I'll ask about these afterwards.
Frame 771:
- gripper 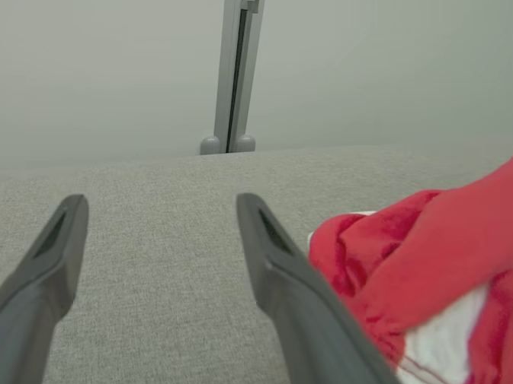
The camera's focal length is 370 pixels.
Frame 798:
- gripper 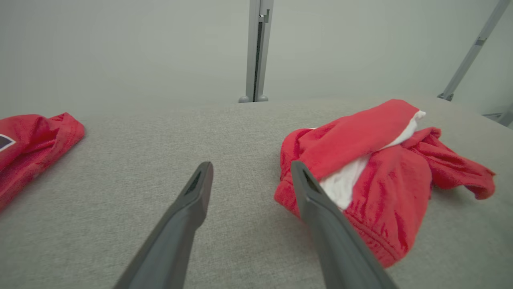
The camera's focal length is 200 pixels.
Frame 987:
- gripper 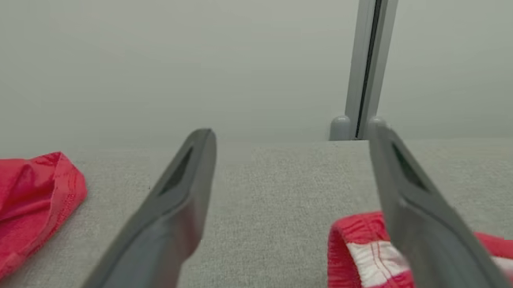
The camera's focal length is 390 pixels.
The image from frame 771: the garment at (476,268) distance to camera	169 millimeters.
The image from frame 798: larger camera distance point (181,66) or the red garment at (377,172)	Point (181,66).
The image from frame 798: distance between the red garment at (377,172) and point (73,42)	728 millimeters.
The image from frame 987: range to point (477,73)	706 millimeters.
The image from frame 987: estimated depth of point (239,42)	667 millimeters.
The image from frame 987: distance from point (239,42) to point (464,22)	412 millimeters.
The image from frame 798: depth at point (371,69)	780 millimeters.
